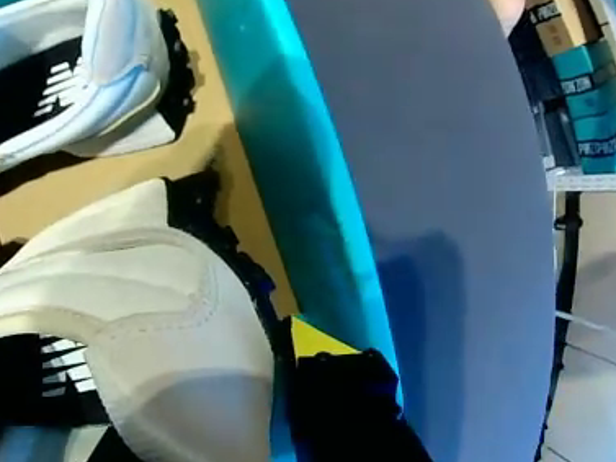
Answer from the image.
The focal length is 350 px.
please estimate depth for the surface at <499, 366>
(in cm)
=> Estimated at 34cm.
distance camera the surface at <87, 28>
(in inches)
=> Roughly 4in from the viewpoint.
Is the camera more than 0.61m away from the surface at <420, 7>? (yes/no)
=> no
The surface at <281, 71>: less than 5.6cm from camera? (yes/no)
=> no
